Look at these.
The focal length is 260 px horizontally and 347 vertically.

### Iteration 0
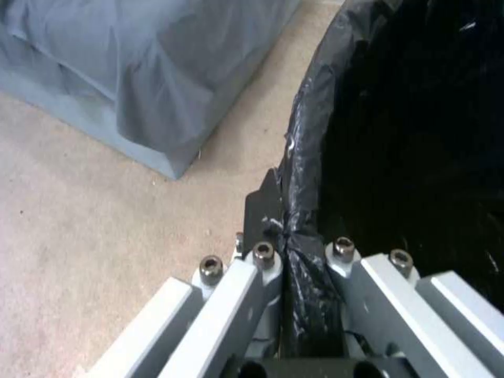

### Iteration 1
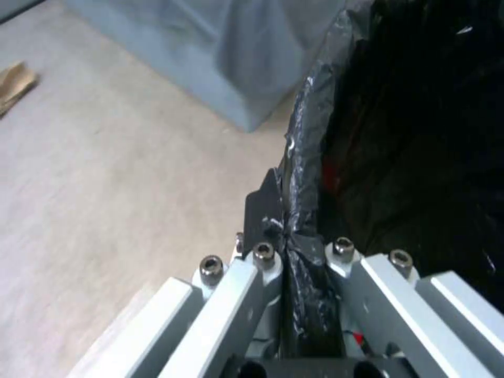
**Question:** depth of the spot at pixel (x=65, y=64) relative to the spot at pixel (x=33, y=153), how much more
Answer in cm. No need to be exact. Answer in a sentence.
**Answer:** The gap is 21 centimeters.

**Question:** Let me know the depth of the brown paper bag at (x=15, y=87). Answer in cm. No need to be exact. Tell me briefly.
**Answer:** Depth: 87 centimeters.

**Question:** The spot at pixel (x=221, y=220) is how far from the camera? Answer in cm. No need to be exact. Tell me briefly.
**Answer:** Roughly 51 centimeters from the viewpoint.

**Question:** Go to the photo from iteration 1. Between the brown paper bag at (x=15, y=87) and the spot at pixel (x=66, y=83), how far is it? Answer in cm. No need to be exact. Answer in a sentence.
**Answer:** My estimate is 18 centimeters.

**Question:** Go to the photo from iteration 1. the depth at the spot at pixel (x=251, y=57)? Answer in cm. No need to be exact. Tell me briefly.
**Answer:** Roughly 46 centimeters.

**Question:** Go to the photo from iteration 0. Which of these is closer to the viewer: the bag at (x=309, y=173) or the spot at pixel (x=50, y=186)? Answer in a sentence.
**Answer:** I'd say the bag at (x=309, y=173).

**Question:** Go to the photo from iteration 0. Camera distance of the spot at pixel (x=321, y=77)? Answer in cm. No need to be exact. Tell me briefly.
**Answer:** Around 13 centimeters.

